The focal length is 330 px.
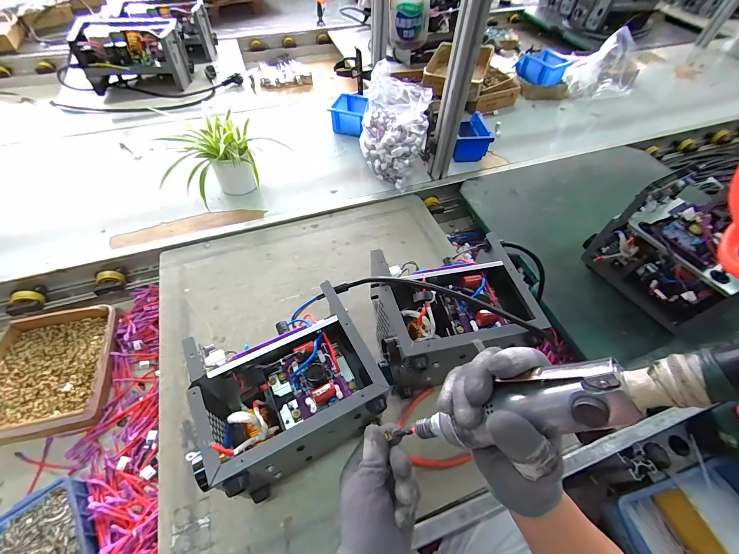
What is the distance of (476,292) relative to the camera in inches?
18.78

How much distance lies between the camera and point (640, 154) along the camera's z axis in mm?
896

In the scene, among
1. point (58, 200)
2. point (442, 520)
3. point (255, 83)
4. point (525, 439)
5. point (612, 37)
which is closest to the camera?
point (525, 439)

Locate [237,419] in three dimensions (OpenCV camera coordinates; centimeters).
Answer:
(-15.0, 16.3, 37.1)

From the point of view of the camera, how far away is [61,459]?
52.8 cm

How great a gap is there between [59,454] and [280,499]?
0.396 metres

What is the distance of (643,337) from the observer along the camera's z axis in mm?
577

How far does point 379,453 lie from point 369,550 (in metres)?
0.076

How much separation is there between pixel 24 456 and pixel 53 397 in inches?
3.65

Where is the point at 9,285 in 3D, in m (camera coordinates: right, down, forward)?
(-0.712, 0.016, 0.645)

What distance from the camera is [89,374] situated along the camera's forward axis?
1.907ft

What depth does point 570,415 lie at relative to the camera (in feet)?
0.690

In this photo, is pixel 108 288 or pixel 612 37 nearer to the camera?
pixel 108 288

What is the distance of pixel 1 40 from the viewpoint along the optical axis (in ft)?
3.996

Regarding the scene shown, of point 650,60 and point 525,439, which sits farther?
point 650,60

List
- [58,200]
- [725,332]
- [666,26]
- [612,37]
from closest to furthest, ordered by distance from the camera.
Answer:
[725,332] → [58,200] → [612,37] → [666,26]

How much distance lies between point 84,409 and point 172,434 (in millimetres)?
190

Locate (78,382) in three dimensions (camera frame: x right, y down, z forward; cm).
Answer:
(-51.1, 18.5, 57.2)

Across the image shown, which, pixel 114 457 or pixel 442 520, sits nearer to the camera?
pixel 442 520

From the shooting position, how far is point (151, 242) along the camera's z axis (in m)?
0.706

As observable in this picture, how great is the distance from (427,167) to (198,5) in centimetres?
104.8

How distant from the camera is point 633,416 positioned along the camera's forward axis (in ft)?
0.631

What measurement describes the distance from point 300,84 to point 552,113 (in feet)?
3.078
